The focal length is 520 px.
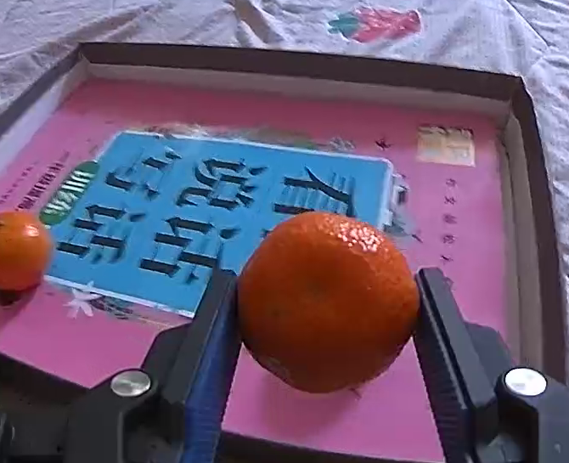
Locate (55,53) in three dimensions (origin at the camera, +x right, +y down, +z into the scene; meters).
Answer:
(-0.187, -0.136, 0.372)

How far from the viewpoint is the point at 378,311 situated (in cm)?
10.0

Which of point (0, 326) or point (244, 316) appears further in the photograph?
point (0, 326)

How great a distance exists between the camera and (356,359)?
0.101 m

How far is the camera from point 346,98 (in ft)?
1.006

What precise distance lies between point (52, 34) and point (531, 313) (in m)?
0.419

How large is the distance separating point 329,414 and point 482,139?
17.6 cm

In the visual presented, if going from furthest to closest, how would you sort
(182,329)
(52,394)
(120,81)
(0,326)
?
1. (120,81)
2. (0,326)
3. (52,394)
4. (182,329)

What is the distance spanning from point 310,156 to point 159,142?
9.0 centimetres

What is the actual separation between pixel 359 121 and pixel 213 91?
99 mm

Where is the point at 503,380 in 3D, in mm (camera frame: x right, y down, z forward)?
(35, 25, 77)

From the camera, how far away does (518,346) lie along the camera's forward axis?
0.613 feet

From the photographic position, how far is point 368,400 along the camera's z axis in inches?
7.19

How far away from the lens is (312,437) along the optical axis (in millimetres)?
176

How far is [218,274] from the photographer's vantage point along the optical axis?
117mm

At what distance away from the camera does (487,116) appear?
0.931ft

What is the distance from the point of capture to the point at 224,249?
238mm

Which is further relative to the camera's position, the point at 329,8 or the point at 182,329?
the point at 329,8

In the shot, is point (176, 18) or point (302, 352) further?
point (176, 18)

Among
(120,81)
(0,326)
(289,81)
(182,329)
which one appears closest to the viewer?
(182,329)

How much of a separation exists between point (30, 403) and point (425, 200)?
0.203m

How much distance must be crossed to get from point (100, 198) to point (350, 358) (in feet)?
0.670

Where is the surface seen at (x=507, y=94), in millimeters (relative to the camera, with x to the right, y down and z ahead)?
(129, -77, 275)
